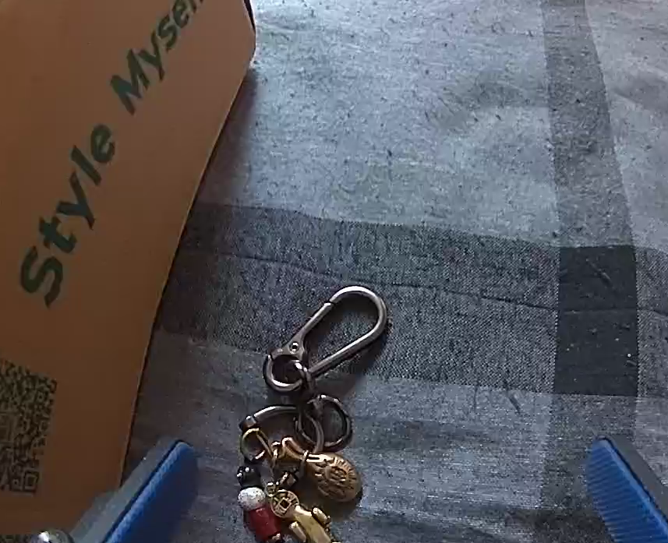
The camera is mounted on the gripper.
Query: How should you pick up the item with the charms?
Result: Grip it by the sturdy metal clip and lift gently so the charms don't snag on the fabric.
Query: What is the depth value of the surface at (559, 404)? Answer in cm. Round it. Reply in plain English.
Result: The surface at (559, 404) sits 13 centimetres from the camera.
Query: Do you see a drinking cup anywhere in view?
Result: No, there is no drinking cup in view.
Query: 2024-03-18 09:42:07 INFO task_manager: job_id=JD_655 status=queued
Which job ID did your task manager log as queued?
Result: JD_655
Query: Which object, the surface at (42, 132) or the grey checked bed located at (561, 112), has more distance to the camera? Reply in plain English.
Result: When the surface at (42, 132) and the grey checked bed located at (561, 112) are compared by camera distance, the farther is the grey checked bed located at (561, 112).
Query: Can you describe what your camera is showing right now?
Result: A keychain with a metal clip and several charms lies on grey checked fabric next to a brown box with green lettering, with blue gripper tips at the lower edges.
